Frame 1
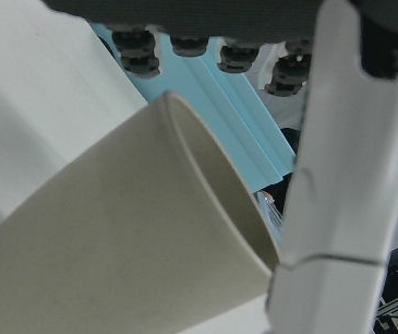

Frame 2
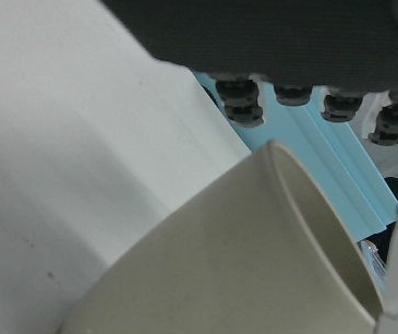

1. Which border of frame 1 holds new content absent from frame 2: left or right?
right
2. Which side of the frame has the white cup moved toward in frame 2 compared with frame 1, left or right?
right
